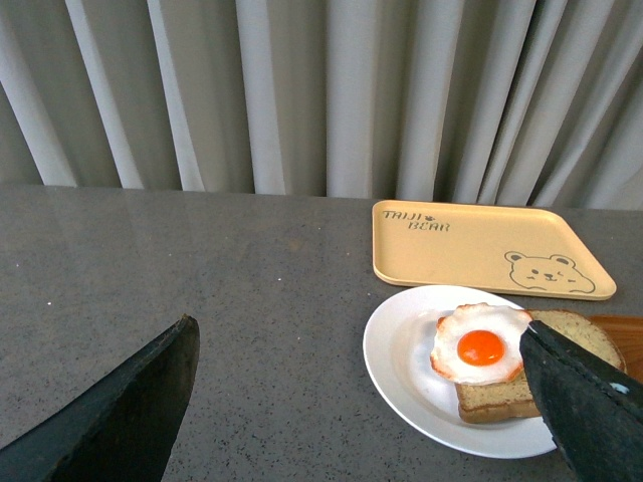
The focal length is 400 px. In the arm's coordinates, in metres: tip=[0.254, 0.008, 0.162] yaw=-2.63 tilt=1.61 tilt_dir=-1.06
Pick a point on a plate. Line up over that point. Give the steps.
Plate: pixel (403, 351)
Spot straight below the gripper: below the image
Gap right in the image ~ 0.081 m
Gap up in the image ~ 0.230 m
Image right, in the arm's axes = (cos(yaw), sin(yaw)) = (cos(-2.63), sin(-2.63)) = (-0.872, -0.490)
Image up, in the arm's axes = (-sin(yaw), cos(yaw)) = (0.490, -0.872)
Move = gap right * image right + gap up * image up = 0.081 * (-0.872, -0.490) + 0.230 * (0.490, -0.872) = (0.042, -0.240) m
New position = tip + move = (0.254, 0.008) + (0.042, -0.240) = (0.296, -0.232) m
Length of the move = sqrt(0.042**2 + (-0.240)**2) = 0.244 m
Lined up already (within 0.02 m)? 0.244 >= 0.02, so no
